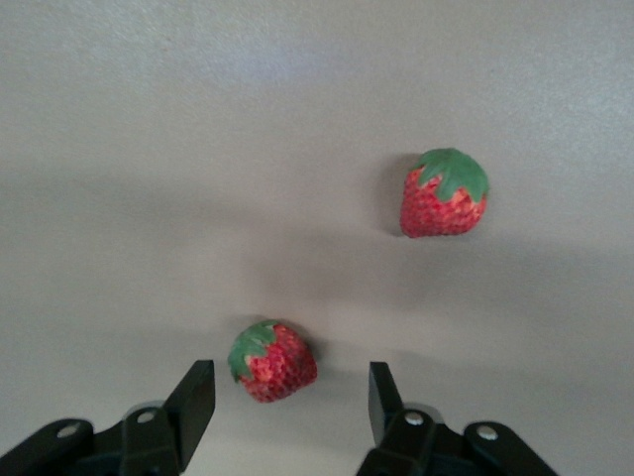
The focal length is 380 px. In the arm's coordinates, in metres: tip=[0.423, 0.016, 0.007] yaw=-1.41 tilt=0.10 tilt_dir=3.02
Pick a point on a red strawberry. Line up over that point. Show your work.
Red strawberry: pixel (271, 361)
Where the gripper would land: (294, 379)
Offset right in the image ≈ -0.008 m
Offset up in the image ≈ 0.010 m
Image right, in the arm's axes = (cos(yaw), sin(yaw)) = (cos(-1.41), sin(-1.41)) = (0.160, -0.987)
Image up, in the arm's axes = (-sin(yaw), cos(yaw)) = (0.987, 0.160)
Move = offset right × image right + offset up × image up = -0.008 × (0.160, -0.987) + 0.010 × (0.987, 0.160) = (0.009, 0.009) m
Target = tip + move = (0.423, 0.016) + (0.009, 0.009) = (0.432, 0.025) m
Distance to move = √(0.009² + 0.009²) = 0.013 m
Lined up already (within 0.02 m)? 0.013 < 0.02, so yes
